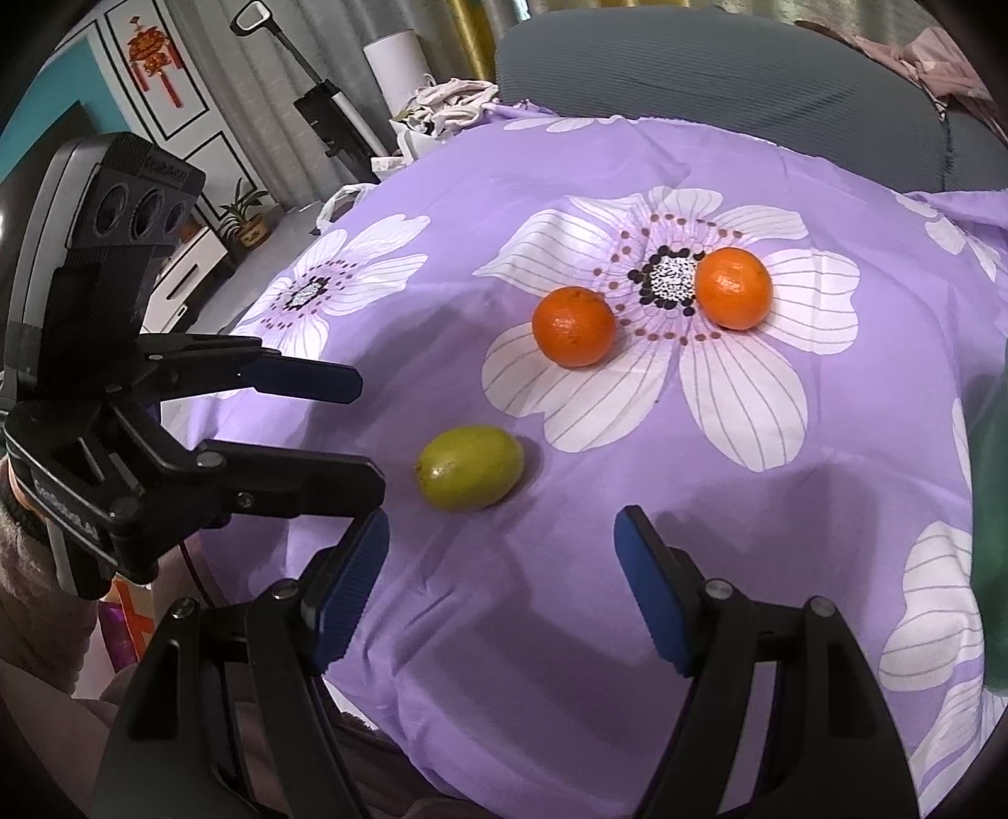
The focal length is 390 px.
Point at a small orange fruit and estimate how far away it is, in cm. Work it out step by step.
Pixel: (572, 322)
Edges: (556, 289), (593, 363)
Span in pixels = √((593 − 556)² + (363 − 289)²) = 83 px
Physical span ≈ 4.1 cm
Depth = focal length × physical span / span in pixels = 390 × 4.1 / 83 = 19.3 cm
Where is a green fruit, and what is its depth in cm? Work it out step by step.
Pixel: (467, 467)
Edges: (419, 486), (522, 449)
Span in pixels = √((522 − 419)² + (486 − 449)²) = 109 px
Physical span ≈ 4.4 cm
Depth = focal length × physical span / span in pixels = 390 × 4.4 / 109 = 15.7 cm
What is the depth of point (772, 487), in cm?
13.3
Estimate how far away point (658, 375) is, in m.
0.183
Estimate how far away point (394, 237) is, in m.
0.331
